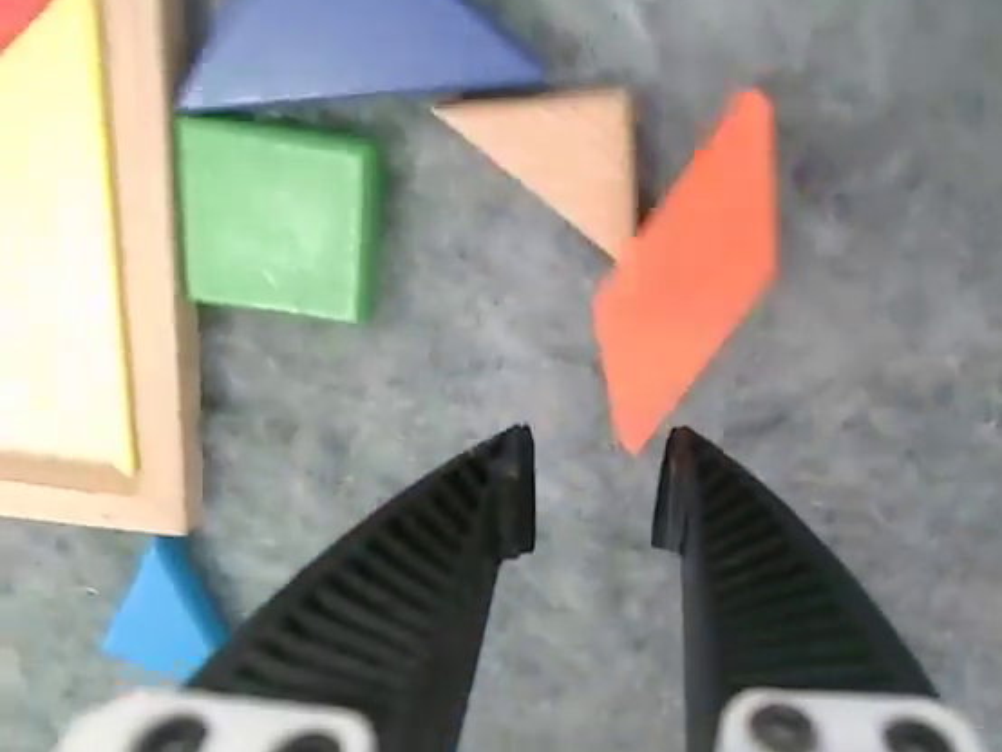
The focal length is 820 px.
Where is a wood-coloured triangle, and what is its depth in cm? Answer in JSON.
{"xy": [563, 152], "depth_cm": 14.9}
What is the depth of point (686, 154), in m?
0.155
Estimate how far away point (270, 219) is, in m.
0.153
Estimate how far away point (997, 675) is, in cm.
19.9
